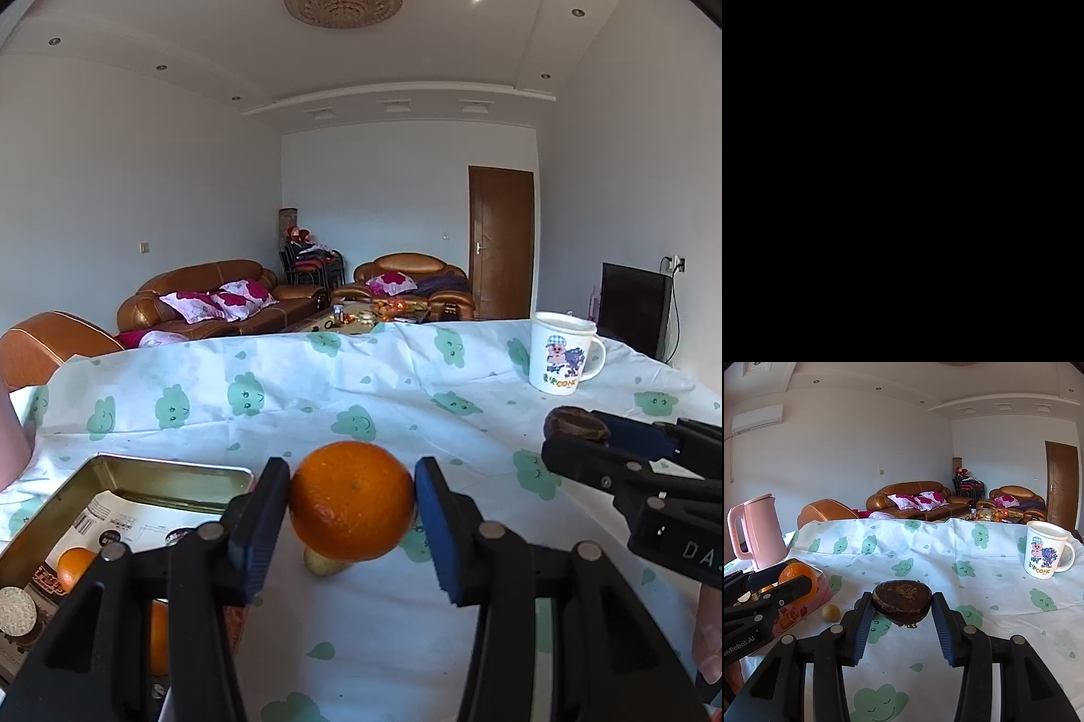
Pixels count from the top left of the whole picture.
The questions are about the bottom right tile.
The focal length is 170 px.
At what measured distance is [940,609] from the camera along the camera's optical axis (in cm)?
9.5

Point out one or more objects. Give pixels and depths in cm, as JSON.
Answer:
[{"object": "dark brown fruit", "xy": [901, 601], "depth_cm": 10.4}, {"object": "small yellowish fruit", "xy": [830, 612], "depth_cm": 20.6}, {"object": "mug", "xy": [1043, 552], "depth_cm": 23.7}, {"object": "pink kettle", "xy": [757, 531], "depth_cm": 36.5}]

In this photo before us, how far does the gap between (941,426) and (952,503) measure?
241.9 centimetres

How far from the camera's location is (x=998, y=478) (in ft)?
11.817

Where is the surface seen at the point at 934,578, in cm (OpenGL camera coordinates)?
(5.4, -6.3, -29.4)

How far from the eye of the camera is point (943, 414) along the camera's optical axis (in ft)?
11.644

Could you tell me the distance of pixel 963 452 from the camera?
13.385 ft

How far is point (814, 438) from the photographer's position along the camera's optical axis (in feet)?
6.475

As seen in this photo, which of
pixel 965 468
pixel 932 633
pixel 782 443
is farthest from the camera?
pixel 965 468

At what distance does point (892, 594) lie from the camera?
10.9 centimetres

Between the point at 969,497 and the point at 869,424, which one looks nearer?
the point at 869,424

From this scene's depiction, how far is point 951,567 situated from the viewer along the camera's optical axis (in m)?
0.327

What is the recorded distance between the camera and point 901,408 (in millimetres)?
2845

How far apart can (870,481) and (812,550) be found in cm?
261.9

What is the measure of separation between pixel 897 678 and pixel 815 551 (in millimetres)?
439

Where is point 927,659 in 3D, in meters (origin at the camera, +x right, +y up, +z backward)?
(0.027, -0.127, -0.151)

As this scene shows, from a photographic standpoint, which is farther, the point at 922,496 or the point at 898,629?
the point at 922,496

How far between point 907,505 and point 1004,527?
2.250 m
